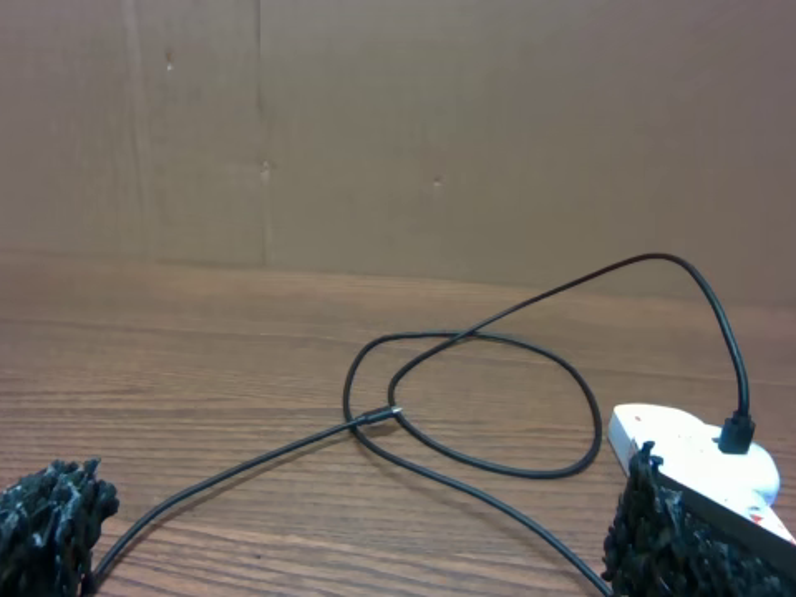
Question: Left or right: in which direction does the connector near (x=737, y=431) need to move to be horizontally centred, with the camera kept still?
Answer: Left

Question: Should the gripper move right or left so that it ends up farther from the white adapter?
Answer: Left

